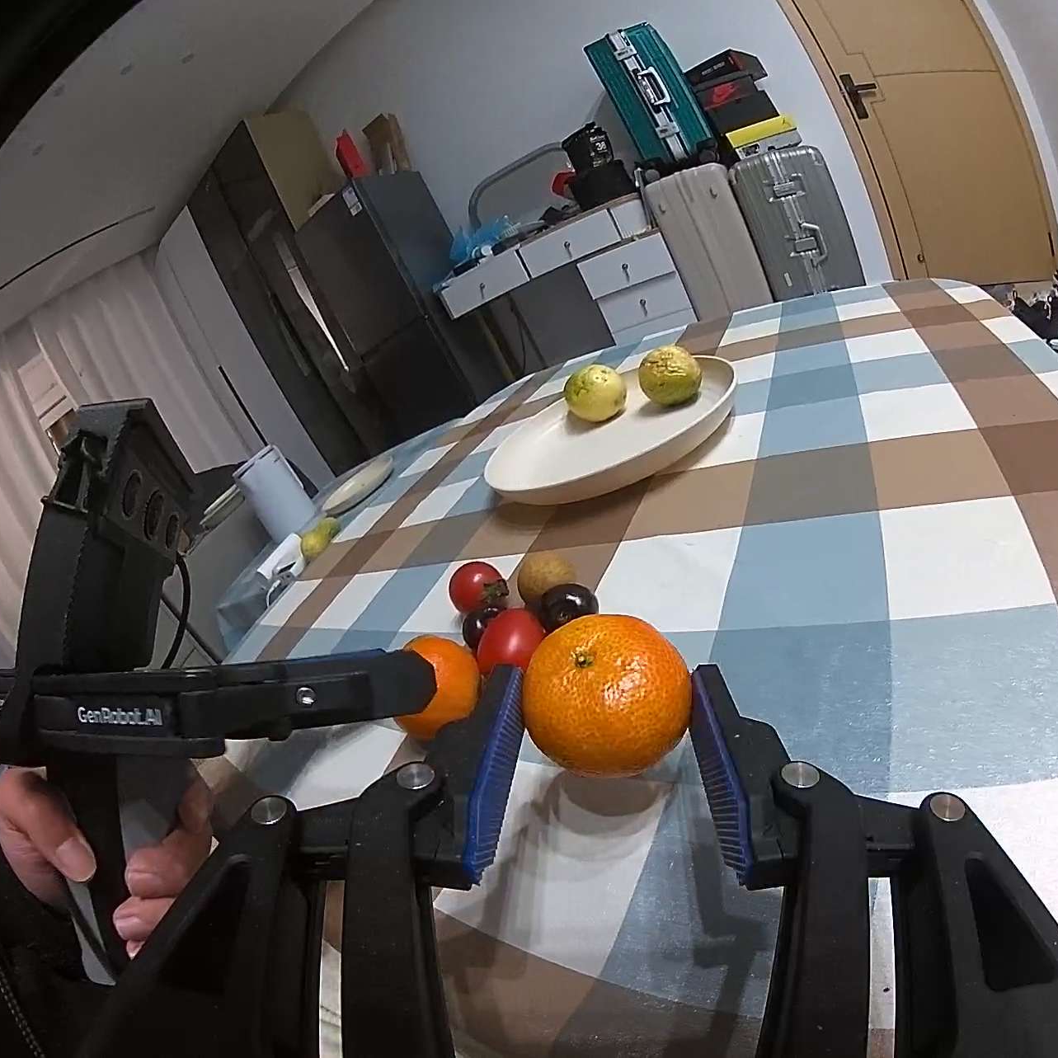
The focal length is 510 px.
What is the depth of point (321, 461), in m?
2.848
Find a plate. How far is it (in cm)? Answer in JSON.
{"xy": [368, 475], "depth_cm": 106.5}
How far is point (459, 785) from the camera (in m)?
0.077
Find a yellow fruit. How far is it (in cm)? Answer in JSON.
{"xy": [597, 393], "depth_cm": 39.2}
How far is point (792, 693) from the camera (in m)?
0.152
